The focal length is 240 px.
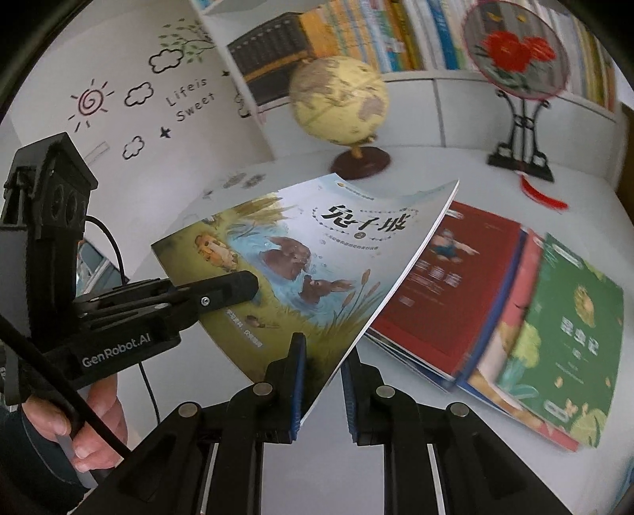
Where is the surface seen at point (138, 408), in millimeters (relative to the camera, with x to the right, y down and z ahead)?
(-319, 225, 295)

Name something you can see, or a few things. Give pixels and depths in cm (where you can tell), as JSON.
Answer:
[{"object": "green book", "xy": [566, 329]}, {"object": "black stand", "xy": [521, 164]}, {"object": "red book", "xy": [455, 285], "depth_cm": 22.7}, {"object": "pond", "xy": [288, 286], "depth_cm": 15.0}, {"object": "globe", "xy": [337, 103], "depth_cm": 31.9}]

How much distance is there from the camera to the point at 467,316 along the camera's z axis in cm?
20.3

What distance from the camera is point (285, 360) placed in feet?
0.321

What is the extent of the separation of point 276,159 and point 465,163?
0.551 meters

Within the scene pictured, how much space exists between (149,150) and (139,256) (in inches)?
27.95

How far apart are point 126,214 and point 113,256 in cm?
27.8

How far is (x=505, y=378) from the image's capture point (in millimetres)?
159

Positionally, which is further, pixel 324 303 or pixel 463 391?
pixel 463 391

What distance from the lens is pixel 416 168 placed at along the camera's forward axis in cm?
43.0

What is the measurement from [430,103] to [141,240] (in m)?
1.668

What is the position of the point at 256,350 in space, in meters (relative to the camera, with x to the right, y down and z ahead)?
(-0.035, 0.039, 0.129)

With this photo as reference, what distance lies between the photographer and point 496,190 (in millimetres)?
326

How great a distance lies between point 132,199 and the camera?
1151mm

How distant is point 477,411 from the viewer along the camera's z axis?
170 mm

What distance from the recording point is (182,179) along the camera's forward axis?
4.684 feet

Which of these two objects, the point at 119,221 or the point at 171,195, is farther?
the point at 171,195

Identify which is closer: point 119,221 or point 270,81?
point 270,81
